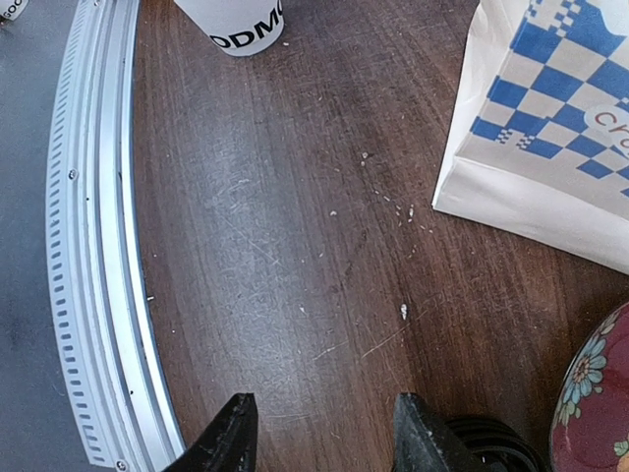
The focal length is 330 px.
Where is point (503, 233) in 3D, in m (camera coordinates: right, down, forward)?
(0.119, 0.000, 0.193)

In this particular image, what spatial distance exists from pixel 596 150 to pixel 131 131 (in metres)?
0.32

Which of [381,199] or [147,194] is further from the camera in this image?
[147,194]

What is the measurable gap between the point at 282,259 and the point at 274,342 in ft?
0.18

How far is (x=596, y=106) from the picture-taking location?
2.48 inches

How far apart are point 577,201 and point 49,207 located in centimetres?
42.0

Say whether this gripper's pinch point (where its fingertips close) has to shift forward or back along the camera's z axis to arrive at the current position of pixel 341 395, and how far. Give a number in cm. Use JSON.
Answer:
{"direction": "forward", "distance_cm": 10.3}

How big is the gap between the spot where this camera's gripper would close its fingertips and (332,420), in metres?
0.12

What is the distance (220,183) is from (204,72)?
0.11 metres

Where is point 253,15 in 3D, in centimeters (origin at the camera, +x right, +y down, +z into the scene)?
(-4.7, -15.6, 20.1)

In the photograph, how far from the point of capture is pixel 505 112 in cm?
8.7

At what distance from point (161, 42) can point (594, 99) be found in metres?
0.35

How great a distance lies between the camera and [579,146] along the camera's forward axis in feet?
0.27

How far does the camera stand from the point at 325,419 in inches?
7.65

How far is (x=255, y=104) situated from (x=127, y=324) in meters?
0.20

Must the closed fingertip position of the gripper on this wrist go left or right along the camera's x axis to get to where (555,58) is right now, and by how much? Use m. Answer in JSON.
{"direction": "right", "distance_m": 0.053}

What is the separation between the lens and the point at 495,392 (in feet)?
0.58

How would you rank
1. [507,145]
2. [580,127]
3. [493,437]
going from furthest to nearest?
[493,437]
[507,145]
[580,127]

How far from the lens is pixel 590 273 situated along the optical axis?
176mm

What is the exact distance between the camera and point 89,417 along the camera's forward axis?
0.22 metres

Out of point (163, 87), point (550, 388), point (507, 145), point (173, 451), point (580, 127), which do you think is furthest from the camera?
point (163, 87)

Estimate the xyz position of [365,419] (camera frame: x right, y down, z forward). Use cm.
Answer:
(2.9, 11.9, 19.0)

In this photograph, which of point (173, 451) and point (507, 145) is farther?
point (173, 451)

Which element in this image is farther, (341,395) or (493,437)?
(341,395)

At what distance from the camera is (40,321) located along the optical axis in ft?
0.81

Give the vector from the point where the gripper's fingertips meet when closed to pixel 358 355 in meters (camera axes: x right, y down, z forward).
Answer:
(0.023, 0.021, 0.106)

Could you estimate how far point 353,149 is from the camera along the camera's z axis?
219 millimetres
